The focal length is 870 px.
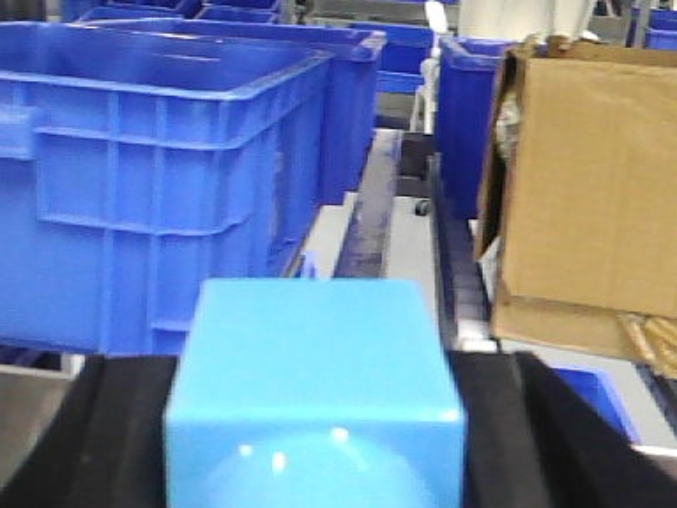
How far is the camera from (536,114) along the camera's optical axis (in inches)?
21.86

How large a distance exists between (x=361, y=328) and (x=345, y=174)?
820mm

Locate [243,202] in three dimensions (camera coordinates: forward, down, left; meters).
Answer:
(0.530, -0.031, 0.059)

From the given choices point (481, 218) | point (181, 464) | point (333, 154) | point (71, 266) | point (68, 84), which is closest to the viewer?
point (181, 464)

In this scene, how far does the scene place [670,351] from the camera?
1.898 ft

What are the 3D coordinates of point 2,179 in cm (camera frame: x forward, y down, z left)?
(48.1, -4.2, 18.9)

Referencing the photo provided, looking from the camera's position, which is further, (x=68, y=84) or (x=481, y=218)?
(x=481, y=218)

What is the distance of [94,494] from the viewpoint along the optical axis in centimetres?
8.7

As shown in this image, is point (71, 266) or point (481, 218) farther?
point (481, 218)

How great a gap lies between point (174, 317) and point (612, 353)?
29.0cm

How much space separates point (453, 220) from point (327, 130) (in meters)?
0.163

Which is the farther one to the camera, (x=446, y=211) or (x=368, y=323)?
(x=446, y=211)

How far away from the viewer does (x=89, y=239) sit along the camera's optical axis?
486 mm

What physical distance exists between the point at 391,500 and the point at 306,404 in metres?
0.012

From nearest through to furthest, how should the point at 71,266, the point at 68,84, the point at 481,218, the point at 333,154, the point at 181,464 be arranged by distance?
1. the point at 181,464
2. the point at 68,84
3. the point at 71,266
4. the point at 481,218
5. the point at 333,154

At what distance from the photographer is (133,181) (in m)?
0.469

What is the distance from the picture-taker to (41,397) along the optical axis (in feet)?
1.471

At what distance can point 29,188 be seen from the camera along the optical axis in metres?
0.480

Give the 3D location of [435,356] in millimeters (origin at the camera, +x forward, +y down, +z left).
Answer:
(99, 11, -11)

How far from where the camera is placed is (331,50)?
33.80 inches

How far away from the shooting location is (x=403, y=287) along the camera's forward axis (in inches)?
4.57

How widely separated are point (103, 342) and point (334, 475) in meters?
0.433

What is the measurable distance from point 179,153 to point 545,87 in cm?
23.9
